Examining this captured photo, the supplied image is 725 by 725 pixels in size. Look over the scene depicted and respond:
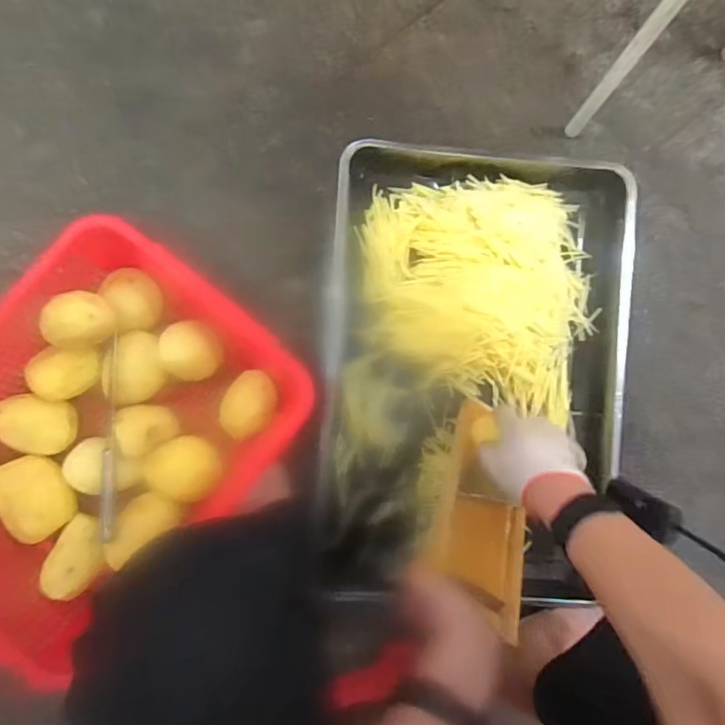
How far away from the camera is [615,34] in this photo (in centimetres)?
72.2

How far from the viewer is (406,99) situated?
0.704 m

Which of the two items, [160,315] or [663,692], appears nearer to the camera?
[663,692]

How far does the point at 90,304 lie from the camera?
54.3 centimetres

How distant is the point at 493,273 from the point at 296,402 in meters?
0.294

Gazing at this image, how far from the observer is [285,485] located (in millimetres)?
614

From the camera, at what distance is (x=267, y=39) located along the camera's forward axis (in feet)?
2.257

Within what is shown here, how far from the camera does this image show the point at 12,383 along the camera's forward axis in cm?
58.6

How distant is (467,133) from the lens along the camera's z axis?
71.4 cm

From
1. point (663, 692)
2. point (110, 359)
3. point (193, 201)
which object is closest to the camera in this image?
point (663, 692)

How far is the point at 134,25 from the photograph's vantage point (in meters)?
0.666

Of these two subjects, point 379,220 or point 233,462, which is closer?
point 233,462

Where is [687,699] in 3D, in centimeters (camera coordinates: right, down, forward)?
(19.1, 19.8, 31.1)

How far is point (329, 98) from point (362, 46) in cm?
8.7

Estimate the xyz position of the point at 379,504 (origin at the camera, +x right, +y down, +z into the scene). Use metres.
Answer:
(0.022, 0.180, 0.666)

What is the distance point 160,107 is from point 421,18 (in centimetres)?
36.9

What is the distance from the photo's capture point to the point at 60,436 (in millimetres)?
581

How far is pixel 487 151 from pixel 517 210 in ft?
0.367

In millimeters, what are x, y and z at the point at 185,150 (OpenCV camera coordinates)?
(-227, -272, 671)

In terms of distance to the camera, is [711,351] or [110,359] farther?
[711,351]

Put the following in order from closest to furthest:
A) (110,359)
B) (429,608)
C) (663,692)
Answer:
(663,692) < (429,608) < (110,359)

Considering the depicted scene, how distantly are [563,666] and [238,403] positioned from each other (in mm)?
447

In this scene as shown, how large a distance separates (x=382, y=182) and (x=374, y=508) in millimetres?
417
